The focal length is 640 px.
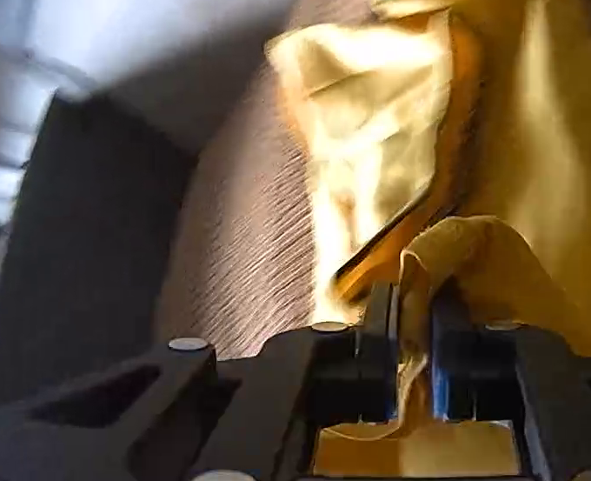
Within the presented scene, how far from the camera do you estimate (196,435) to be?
0.08 m

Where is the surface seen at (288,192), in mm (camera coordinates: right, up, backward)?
(-5, 34, -470)

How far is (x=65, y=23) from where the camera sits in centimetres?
79.6

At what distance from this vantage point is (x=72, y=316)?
811 millimetres

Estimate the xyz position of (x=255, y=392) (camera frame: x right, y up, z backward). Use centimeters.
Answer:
(-0.5, -1.9, -8.0)

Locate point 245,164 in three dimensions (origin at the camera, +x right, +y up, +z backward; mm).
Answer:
(-47, 70, -604)

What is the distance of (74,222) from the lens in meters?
0.85

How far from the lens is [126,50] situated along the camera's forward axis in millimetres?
815

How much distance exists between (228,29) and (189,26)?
5.0cm

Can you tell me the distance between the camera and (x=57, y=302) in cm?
81.4

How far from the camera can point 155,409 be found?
74mm

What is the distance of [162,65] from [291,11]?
0.22m

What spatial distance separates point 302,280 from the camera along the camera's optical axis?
0.40 metres

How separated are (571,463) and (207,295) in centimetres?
56.1

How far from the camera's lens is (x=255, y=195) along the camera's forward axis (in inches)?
21.32
